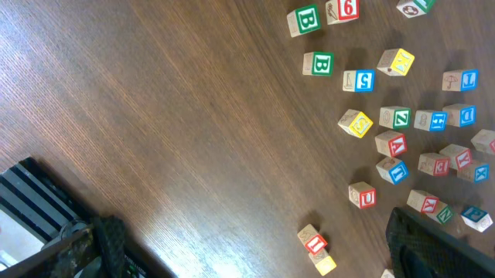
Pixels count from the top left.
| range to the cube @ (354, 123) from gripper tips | 12.7 in. |
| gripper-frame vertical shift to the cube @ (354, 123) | Down: 2.7 in. |
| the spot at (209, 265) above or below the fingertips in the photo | Below. |
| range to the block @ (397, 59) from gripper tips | 14.7 in. |
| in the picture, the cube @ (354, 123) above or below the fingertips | Above. |
